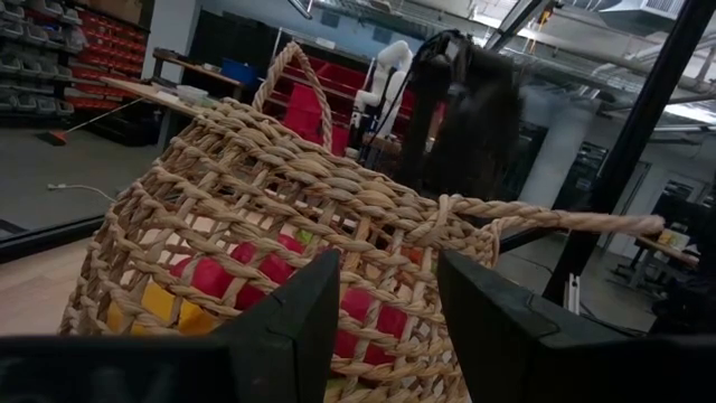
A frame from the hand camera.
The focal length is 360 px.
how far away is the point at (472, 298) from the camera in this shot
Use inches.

About 3.2 in

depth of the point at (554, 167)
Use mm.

About 4469 mm

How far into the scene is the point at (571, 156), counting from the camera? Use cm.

About 443.3 cm

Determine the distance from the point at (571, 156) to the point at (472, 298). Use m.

About 5.089 m

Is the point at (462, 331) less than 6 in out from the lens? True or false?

True

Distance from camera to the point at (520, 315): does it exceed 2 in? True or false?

True

